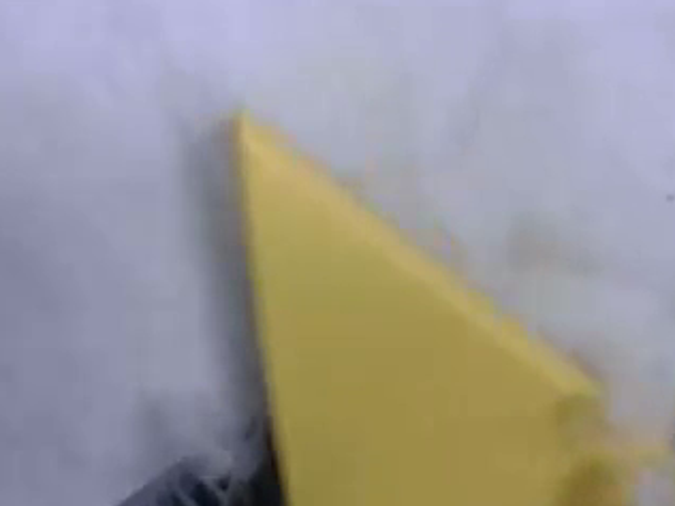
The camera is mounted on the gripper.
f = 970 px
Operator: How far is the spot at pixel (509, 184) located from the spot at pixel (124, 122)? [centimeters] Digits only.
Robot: 4
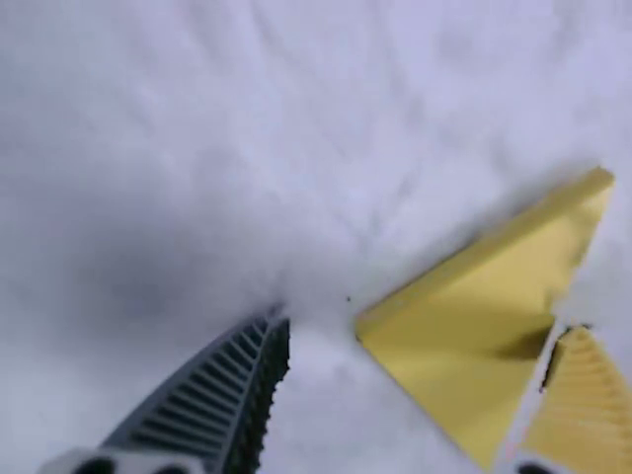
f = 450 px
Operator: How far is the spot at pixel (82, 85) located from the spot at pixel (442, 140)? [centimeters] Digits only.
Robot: 8
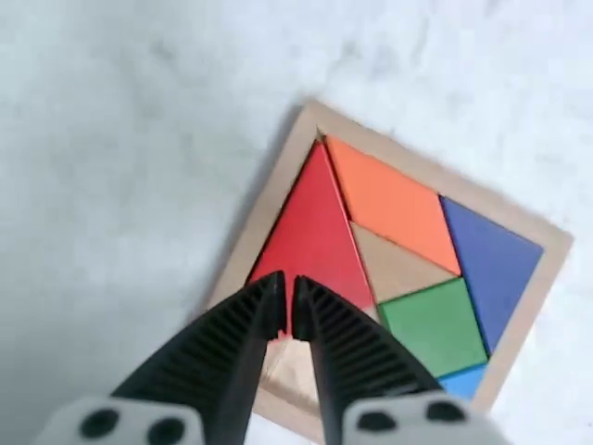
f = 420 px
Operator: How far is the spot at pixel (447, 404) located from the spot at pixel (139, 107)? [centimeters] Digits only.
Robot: 15
